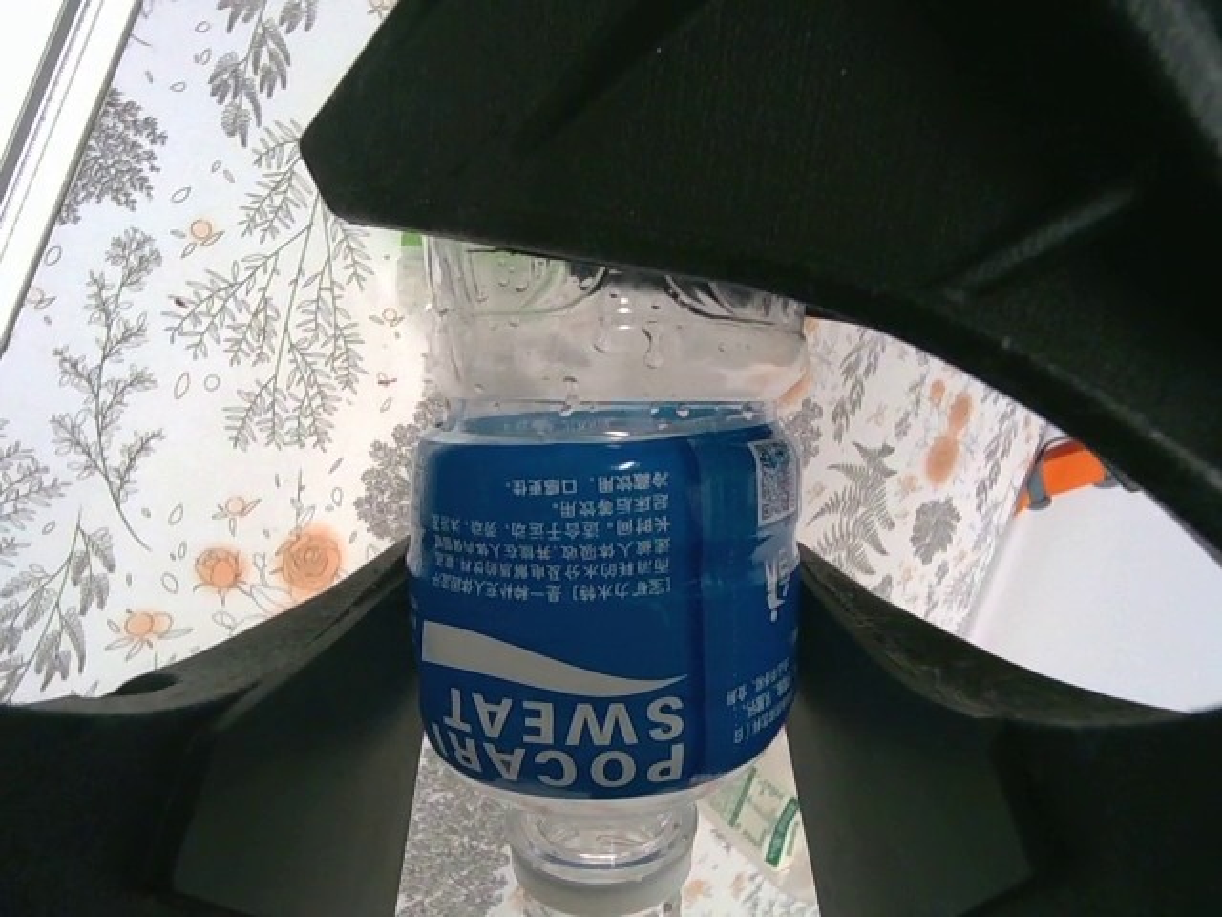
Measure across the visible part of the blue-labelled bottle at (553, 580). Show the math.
Real size ≈ 5.6 cm
Opposite edges: (412, 575), (797, 591)
Size in the image = √((797 - 412)² + (591 - 575)²) = 385 px
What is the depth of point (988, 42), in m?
0.060
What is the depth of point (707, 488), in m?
0.097
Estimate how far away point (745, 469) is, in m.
0.101
